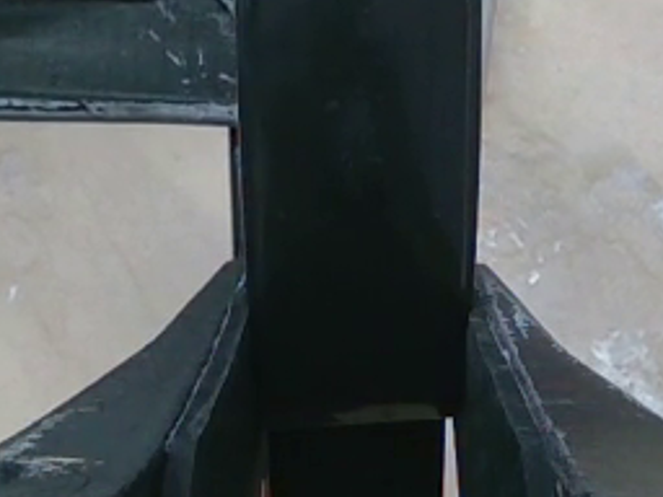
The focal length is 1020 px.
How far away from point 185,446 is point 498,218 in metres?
0.339

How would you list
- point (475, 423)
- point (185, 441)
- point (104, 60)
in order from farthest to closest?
1. point (104, 60)
2. point (475, 423)
3. point (185, 441)

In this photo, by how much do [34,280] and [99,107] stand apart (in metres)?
0.297

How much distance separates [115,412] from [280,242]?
3.1 cm

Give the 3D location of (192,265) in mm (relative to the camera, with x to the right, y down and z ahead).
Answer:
(-59, 7, 441)

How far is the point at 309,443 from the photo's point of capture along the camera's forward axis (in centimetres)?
12.6

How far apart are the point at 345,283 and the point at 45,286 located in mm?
362

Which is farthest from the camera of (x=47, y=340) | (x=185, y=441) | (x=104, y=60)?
(x=47, y=340)

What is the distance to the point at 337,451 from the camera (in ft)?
0.415

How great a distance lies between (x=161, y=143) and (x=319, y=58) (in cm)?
37.3

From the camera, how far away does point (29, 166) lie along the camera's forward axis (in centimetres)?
48.6

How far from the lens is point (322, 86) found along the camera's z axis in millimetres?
108

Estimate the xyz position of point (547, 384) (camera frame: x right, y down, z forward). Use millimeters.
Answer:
(20, 13, 96)

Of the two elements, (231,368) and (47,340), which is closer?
(231,368)

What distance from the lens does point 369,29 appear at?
10.6cm

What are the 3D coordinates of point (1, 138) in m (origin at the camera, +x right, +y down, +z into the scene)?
(-0.160, -0.054, 0.499)

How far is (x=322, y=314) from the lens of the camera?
11.9cm

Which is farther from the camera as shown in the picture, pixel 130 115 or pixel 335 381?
pixel 130 115

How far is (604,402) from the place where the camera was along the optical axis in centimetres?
9.2

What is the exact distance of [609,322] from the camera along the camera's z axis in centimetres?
38.2

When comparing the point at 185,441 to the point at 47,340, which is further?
the point at 47,340

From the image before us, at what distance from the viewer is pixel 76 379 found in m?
0.435

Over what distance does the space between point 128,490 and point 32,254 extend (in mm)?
416
